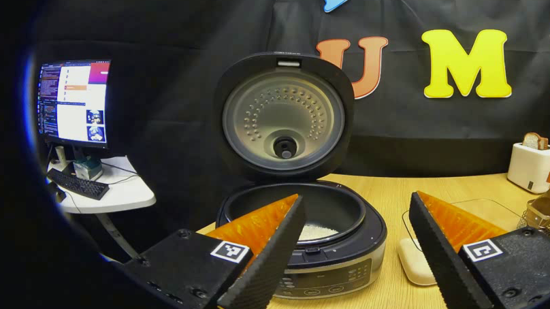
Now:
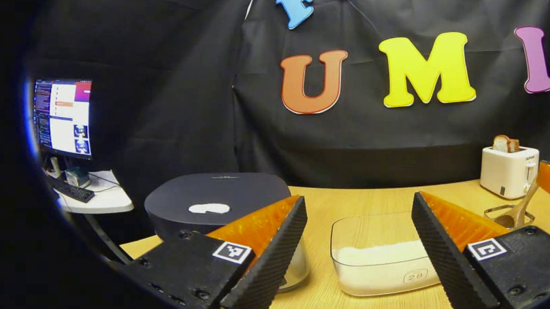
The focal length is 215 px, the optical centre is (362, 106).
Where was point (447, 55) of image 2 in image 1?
[487, 51]
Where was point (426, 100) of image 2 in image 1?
[465, 93]
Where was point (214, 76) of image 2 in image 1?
[243, 57]
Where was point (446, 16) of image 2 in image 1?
[487, 13]
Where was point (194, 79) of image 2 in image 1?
[222, 60]
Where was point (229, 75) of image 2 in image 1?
[260, 56]
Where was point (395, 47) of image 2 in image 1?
[437, 39]
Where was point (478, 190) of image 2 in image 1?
[506, 184]
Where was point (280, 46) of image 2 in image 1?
[315, 29]
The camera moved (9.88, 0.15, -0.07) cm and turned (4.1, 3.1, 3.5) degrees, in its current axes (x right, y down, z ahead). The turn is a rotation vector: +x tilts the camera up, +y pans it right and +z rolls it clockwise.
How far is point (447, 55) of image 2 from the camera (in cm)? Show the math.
Same point in image 1: (487, 51)
Lens distortion: too large to triangulate
Estimated depth ~ 67.6 cm
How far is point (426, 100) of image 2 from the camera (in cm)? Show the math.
Same point in image 1: (465, 93)
Lens distortion: too large to triangulate
Estimated depth ~ 68.9 cm
